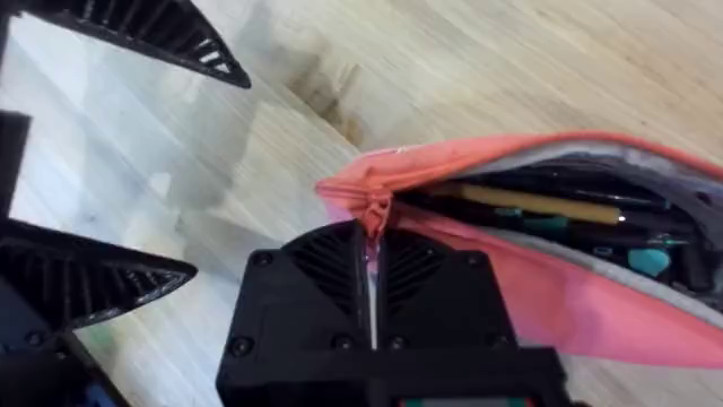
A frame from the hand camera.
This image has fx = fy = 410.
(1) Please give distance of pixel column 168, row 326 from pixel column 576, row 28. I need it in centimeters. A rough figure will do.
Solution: 37 cm.
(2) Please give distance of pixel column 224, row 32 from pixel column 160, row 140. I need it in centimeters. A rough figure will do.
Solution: 10 cm.
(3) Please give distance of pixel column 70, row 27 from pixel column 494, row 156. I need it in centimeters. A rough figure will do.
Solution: 19 cm.
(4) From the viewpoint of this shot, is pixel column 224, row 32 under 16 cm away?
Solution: Nope.
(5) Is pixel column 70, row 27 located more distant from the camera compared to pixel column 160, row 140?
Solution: Nope.
